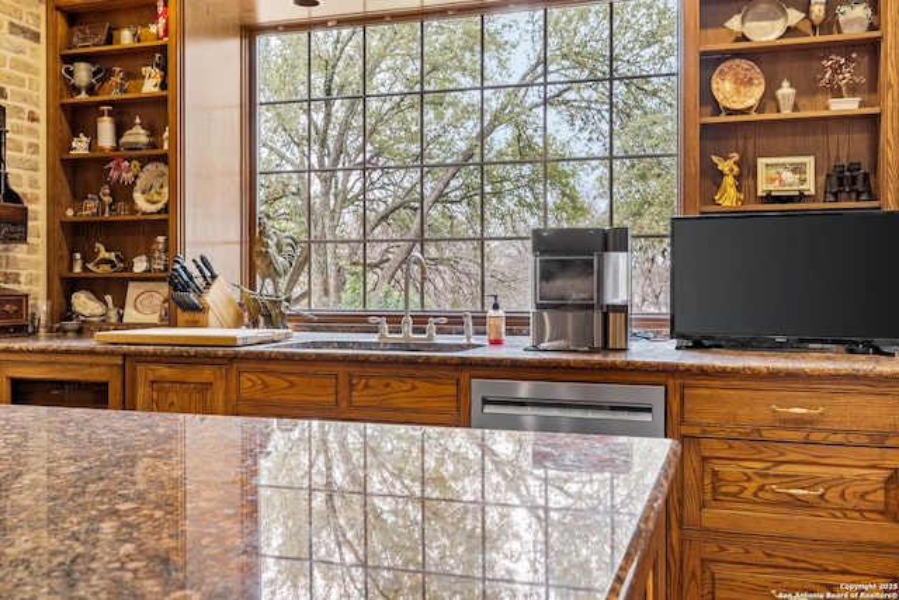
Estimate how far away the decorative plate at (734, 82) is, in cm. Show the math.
Edge pixels: (738, 57), (738, 113)
Real size ≈ 20.9 cm
Size in pixels = 113 − 57 = 56 px
Focal length ≈ 760 px
Distance from the camera = focal length × real size / size in pixels = 760 × 20.9 / 56 = 283.6 cm
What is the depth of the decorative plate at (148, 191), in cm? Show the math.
Edge pixels: (151, 162), (151, 214)
Real size ≈ 24.2 cm
Size in pixels = 214 − 162 = 52 px
Distance from the camera = focal length × real size / size in pixels = 760 × 24.2 / 52 = 353.7 cm
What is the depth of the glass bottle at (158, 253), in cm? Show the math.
Edge pixels: (158, 235), (159, 272)
Real size ≈ 16.7 cm
Size in pixels = √((159 − 158)² + (272 − 235)²) = 37 px
Distance from the camera = focal length × real size / size in pixels = 760 × 16.7 / 37 = 343.0 cm
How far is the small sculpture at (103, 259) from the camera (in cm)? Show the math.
Edge pixels: (86, 264), (124, 264)
Real size ≈ 18.0 cm
Size in pixels = 124 − 86 = 38 px
Distance from the camera = focal length × real size / size in pixels = 760 × 18.0 / 38 = 360.0 cm
